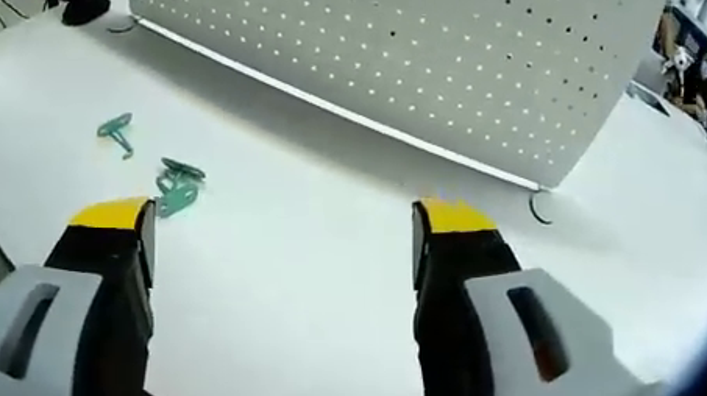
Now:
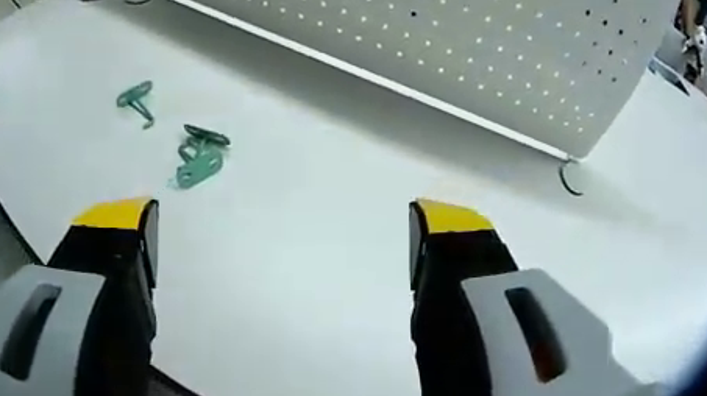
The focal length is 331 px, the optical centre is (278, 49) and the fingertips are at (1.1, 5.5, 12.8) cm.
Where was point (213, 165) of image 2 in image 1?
[189, 197]
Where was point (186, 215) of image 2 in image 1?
[165, 244]
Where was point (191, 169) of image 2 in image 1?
[167, 200]
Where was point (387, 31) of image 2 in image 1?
[359, 70]
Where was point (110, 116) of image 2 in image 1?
[90, 145]
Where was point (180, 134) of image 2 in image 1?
[157, 166]
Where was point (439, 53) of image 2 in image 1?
[409, 91]
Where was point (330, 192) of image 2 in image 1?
[301, 224]
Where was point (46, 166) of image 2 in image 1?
[28, 190]
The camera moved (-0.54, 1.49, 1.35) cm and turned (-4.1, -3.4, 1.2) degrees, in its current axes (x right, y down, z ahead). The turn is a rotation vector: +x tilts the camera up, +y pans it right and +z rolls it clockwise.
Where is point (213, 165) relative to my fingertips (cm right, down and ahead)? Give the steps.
In image 1: (189, 197)
Lens distortion: too large to triangulate
Depth: about 26.3 cm
Right of the camera: about -5.5 cm
Down from the camera: about 9.8 cm
Offset = (right, down, depth) - fingertips = (-5.5, 9.8, 26.3) - (1.1, 5.5, 12.8) = (-6.6, 4.3, 13.5) cm
Between the fingers? no
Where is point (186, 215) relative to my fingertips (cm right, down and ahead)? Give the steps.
In image 1: (165, 244)
Lens distortion: too large to triangulate
Depth: about 22.8 cm
Right of the camera: about -7.2 cm
Down from the camera: about 13.0 cm
Offset = (right, down, depth) - fingertips = (-7.2, 13.0, 22.8) - (1.1, 5.5, 12.8) = (-8.3, 7.5, 10.0) cm
Between the fingers? no
